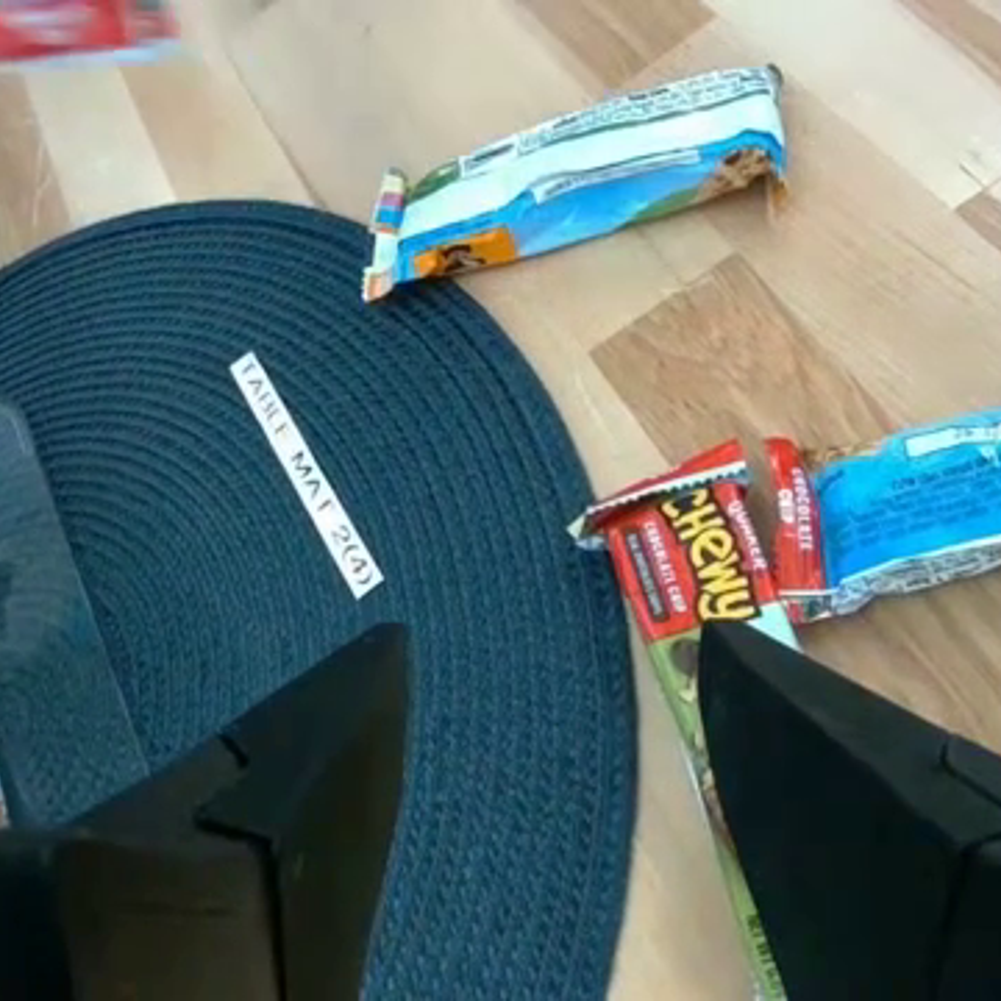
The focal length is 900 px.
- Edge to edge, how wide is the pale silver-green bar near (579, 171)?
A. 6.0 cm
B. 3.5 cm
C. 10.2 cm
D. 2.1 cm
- B
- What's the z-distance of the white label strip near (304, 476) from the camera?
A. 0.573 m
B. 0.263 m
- B
